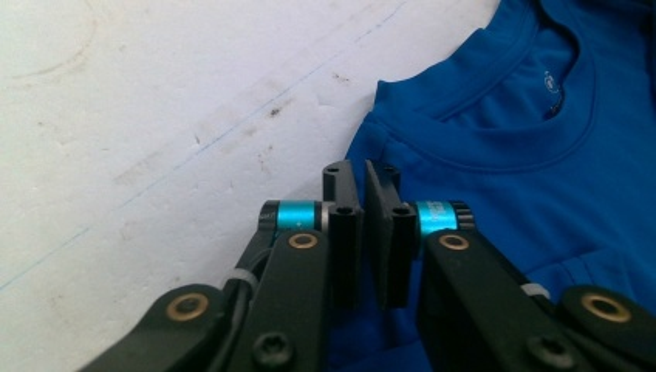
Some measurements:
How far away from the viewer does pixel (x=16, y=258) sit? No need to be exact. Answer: 9cm
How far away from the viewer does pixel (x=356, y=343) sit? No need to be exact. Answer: 9cm
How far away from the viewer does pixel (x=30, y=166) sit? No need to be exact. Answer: 11cm
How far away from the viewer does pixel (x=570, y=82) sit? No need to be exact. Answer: 15cm
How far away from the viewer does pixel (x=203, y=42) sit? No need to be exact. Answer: 14cm
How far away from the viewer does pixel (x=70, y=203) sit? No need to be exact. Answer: 10cm
